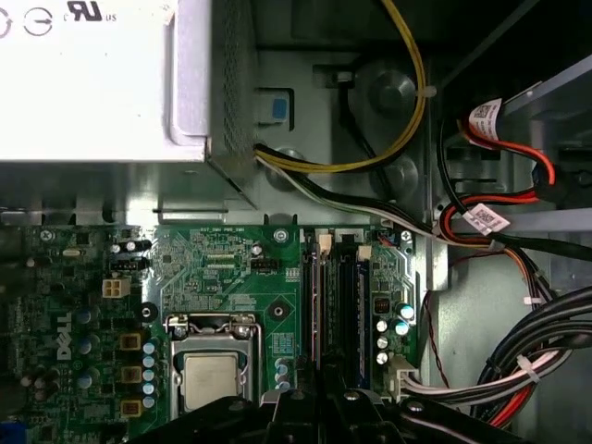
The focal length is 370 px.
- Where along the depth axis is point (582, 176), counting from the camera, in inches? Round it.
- 9 inches
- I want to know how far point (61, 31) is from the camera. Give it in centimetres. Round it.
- 7 centimetres
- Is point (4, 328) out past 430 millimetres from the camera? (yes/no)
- no
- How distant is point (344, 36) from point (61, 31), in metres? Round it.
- 0.17 metres
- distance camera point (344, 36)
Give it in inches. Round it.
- 8 inches
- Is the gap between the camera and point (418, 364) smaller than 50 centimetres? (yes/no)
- yes
